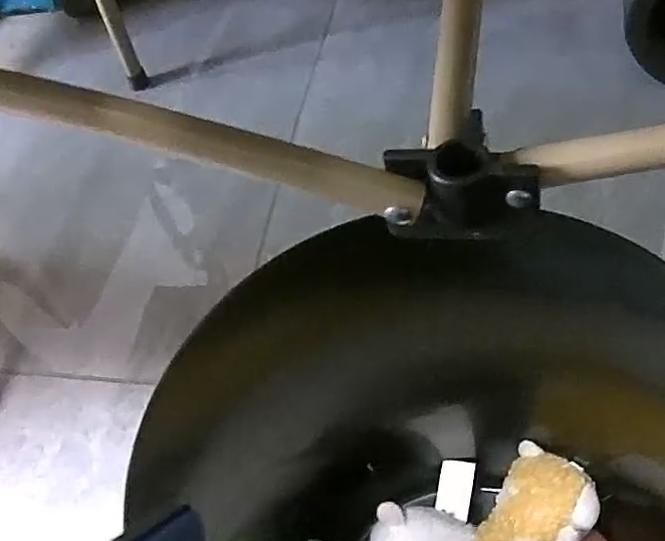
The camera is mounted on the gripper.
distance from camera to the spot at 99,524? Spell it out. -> Twenty-one inches.
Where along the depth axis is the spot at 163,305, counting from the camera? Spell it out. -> Twenty-five inches.
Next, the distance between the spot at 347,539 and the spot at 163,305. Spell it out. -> Eleven inches.
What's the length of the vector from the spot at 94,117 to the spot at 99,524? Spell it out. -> Fifteen inches.
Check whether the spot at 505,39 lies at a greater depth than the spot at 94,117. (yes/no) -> Yes.
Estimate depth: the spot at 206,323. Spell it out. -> Ten inches.
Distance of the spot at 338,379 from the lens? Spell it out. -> Thirteen inches.
